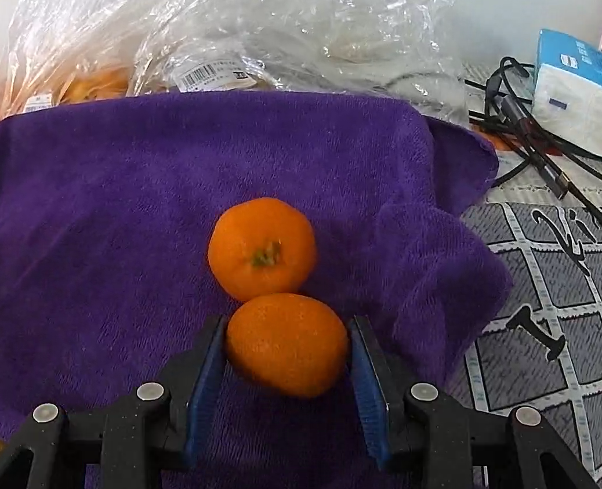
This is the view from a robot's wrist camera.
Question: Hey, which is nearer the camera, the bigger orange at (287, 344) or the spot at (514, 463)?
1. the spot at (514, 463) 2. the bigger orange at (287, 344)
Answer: 1. the spot at (514, 463)

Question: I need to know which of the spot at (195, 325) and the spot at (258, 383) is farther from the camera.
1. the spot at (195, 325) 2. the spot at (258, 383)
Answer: 1. the spot at (195, 325)

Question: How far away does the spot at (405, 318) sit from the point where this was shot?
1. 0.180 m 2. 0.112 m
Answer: 2. 0.112 m

